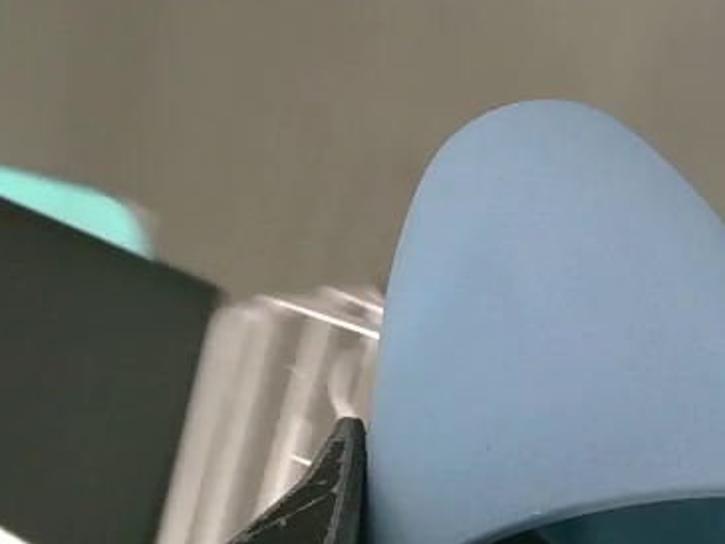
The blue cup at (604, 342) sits 106 mm from the camera.
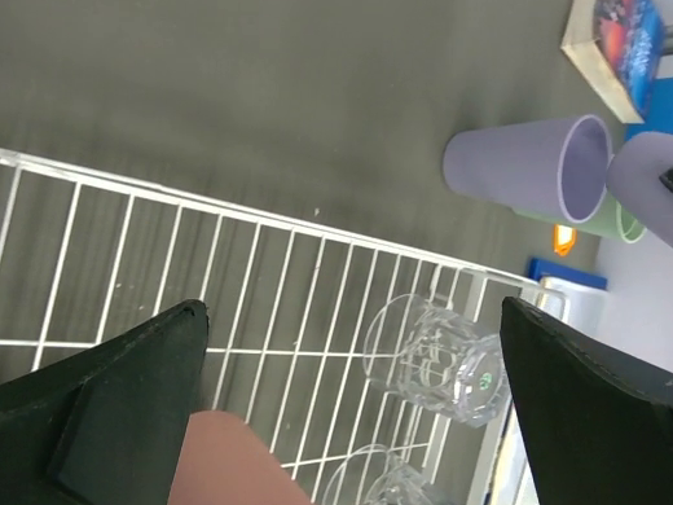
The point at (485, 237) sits 546 mm from the camera.
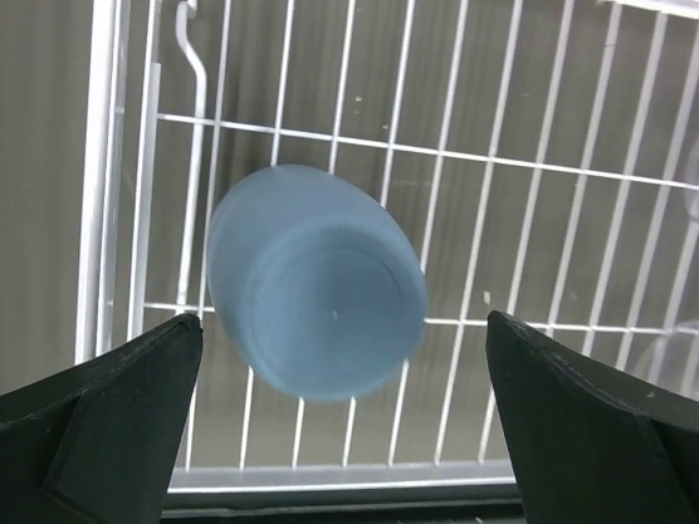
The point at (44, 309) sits 252 mm from the camera.
